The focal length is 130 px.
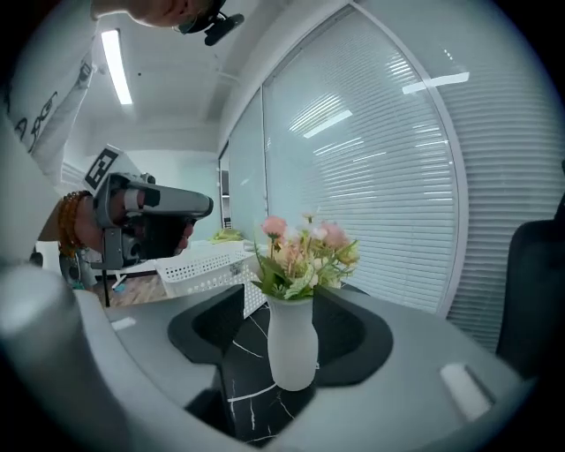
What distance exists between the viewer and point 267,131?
103.5 cm

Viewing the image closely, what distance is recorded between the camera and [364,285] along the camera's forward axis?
1.746 feet

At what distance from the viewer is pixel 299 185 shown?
0.813m

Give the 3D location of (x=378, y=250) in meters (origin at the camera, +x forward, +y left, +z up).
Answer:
(0.479, -0.398, -0.113)

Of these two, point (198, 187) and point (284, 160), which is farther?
point (198, 187)

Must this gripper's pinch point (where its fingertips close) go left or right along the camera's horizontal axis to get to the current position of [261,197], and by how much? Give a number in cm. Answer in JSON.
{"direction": "left", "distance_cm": 18.1}

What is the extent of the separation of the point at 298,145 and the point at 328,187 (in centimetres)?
36.7

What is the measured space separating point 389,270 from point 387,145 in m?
0.501

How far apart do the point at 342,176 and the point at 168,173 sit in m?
3.171

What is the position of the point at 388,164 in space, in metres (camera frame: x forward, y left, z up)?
(0.408, -0.409, 0.226)

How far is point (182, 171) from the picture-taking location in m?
2.312

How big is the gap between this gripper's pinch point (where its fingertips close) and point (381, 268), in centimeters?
57.4

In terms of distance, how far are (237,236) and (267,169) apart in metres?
0.858

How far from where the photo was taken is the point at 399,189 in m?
0.392

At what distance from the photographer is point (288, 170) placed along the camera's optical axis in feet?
2.904

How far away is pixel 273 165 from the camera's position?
3.343 ft

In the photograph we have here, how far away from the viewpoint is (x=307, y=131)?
0.704m

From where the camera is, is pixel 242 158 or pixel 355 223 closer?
pixel 355 223

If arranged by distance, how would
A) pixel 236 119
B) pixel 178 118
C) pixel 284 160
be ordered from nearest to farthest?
1. pixel 284 160
2. pixel 236 119
3. pixel 178 118

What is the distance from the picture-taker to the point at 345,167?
0.559m

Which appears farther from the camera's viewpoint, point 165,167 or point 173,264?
point 165,167

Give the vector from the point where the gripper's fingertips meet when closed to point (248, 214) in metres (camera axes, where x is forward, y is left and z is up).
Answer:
(1.333, 0.368, 0.154)

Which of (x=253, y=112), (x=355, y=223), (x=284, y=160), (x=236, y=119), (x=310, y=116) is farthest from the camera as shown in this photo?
(x=236, y=119)

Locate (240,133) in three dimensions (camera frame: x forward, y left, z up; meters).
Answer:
(1.515, 0.550, 1.177)

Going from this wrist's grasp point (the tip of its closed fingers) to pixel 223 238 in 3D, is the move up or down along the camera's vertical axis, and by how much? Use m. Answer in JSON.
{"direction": "down", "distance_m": 0.118}

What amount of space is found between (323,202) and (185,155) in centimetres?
312.5

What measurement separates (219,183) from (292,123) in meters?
2.490
